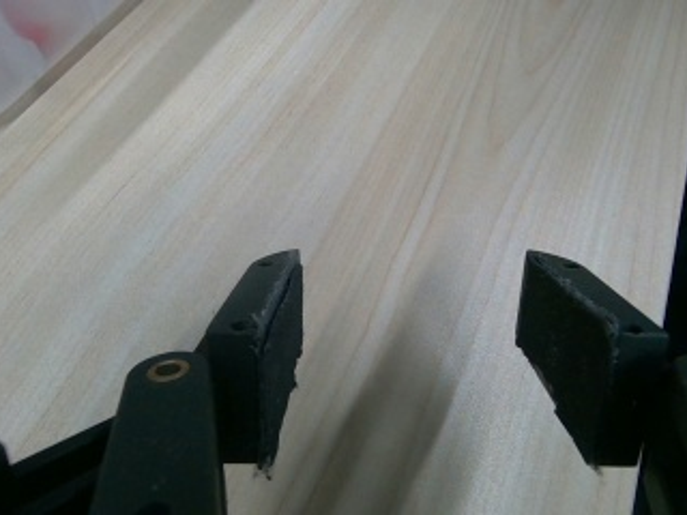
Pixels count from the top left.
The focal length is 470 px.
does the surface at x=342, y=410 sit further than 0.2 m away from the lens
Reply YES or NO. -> NO
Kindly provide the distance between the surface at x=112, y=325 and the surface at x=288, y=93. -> 0.089 m
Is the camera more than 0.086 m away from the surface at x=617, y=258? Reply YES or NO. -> YES
